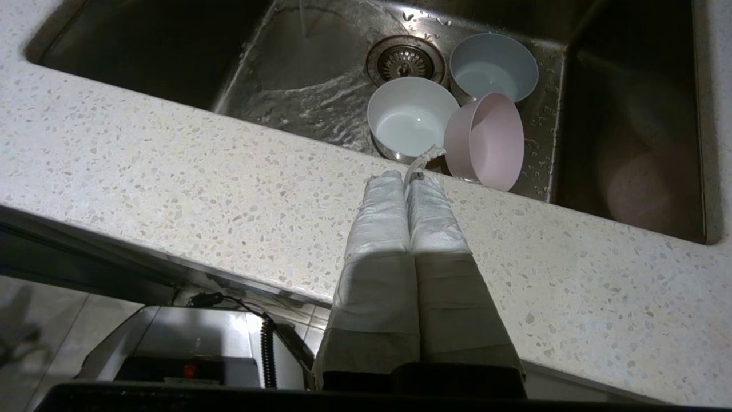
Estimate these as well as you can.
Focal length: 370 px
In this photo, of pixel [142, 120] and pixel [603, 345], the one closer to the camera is pixel [603, 345].
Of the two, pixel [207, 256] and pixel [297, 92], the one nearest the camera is pixel [207, 256].
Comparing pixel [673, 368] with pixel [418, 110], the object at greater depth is pixel [418, 110].
